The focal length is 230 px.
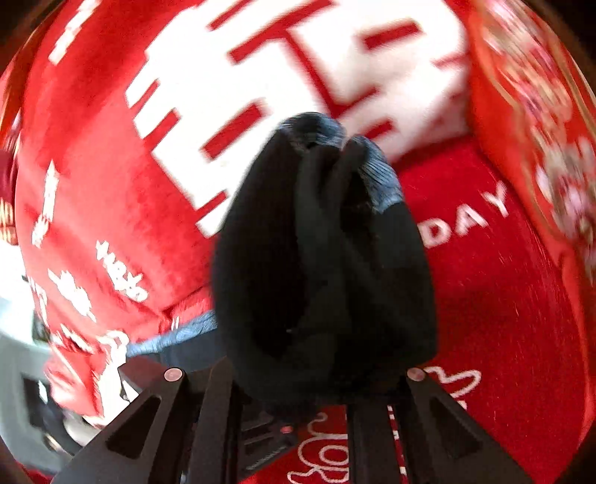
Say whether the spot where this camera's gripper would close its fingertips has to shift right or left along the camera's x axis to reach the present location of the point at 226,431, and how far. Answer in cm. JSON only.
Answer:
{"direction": "left", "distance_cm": 2.0}

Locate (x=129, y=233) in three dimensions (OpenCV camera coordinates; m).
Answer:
(-0.237, -0.029, 0.267)

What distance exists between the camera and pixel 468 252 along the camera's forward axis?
17.3 cm

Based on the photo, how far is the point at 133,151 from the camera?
0.638 feet

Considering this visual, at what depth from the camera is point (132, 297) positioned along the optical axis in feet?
1.221

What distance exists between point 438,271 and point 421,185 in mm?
104

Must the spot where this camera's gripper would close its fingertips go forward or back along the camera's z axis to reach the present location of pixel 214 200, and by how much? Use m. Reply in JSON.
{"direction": "forward", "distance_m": 0.108}

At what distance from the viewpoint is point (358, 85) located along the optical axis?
16.0 centimetres

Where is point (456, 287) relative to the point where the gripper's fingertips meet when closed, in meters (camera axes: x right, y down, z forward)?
(0.148, -0.005, 0.040)

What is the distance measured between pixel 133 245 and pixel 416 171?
1.306 ft

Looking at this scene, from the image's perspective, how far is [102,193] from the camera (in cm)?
22.5

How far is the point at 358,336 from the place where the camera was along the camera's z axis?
76 mm

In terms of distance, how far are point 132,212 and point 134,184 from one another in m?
0.044

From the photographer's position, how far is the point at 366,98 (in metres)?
0.170

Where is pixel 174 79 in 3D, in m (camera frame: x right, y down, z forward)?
(-0.113, -0.165, 0.148)

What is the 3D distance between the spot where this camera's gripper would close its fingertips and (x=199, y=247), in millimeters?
198

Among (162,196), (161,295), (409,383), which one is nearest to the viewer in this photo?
(409,383)

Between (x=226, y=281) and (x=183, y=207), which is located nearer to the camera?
(x=226, y=281)

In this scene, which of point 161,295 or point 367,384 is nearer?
point 367,384

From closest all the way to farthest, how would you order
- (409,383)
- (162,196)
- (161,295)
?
(409,383), (162,196), (161,295)

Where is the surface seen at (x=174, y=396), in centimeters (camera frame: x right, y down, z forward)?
(-3.9, 4.7, 5.6)

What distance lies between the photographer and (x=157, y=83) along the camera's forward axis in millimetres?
148

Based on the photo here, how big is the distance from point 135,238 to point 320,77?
12.10 inches

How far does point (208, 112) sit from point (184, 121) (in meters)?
0.027

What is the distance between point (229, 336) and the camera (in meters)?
0.070

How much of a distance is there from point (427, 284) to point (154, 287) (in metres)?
0.384

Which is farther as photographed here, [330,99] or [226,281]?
[330,99]
